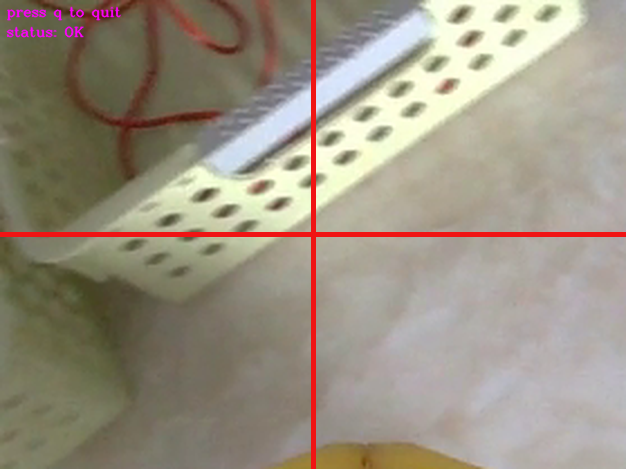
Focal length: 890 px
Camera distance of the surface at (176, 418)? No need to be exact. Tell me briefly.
33 cm, roughly.
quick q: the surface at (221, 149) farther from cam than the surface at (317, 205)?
no
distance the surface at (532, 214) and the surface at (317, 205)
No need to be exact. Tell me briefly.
Around 8 cm.
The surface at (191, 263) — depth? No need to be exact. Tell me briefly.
32 cm or so.
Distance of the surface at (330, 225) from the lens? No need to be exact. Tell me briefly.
It's 33 cm away.
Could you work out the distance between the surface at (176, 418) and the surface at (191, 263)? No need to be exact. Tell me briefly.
The distance is about 6 cm.
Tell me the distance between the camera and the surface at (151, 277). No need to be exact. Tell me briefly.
32 cm.
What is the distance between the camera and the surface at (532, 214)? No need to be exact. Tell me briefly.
Around 30 cm.
